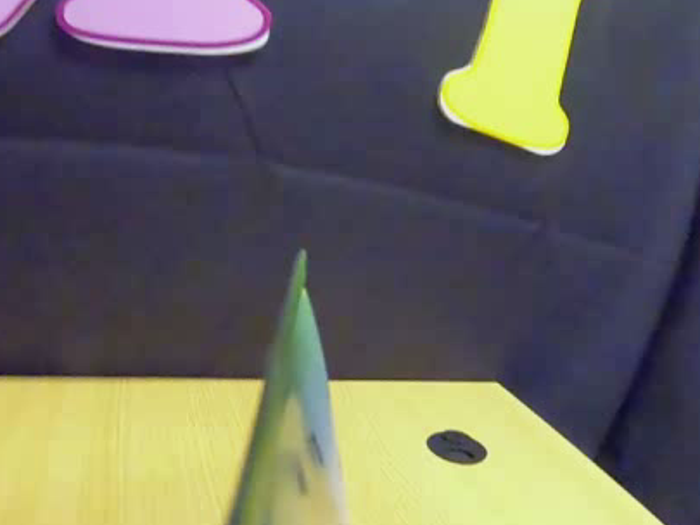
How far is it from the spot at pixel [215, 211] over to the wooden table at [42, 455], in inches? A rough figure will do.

~10 inches.

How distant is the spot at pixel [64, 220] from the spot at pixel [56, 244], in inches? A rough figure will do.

~1 inch.

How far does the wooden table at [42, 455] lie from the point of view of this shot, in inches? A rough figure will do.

~13 inches.

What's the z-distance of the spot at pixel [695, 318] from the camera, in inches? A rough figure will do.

~25 inches.

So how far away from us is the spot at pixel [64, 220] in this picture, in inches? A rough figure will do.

~15 inches.

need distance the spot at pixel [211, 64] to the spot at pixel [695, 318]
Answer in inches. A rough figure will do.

~25 inches.

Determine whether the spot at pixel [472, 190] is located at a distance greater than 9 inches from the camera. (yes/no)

Yes.

